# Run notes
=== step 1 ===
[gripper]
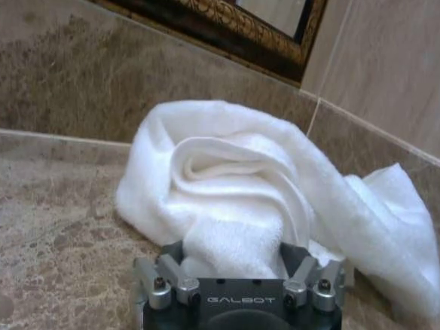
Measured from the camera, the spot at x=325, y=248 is 21.6 cm away.
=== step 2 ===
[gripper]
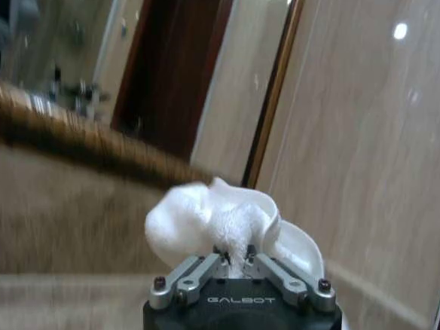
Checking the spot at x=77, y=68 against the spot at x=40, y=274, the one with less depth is the spot at x=40, y=274.
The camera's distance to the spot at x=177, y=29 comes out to 136.2 cm.
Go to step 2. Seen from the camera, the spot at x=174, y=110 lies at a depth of 121.6 cm.
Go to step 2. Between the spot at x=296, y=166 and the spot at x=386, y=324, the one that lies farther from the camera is the spot at x=296, y=166.
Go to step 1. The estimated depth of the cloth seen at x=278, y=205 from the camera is 19.4 cm.
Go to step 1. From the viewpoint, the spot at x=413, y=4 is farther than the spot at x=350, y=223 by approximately 20.5 cm.
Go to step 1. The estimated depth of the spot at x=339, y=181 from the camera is 20.6 cm.
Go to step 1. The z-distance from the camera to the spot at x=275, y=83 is 43.4 cm.
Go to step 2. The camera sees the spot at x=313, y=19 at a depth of 70.8 cm.
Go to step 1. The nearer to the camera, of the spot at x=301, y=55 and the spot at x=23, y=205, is the spot at x=23, y=205.
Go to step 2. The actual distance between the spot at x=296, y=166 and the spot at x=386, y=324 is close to 31.3 cm.
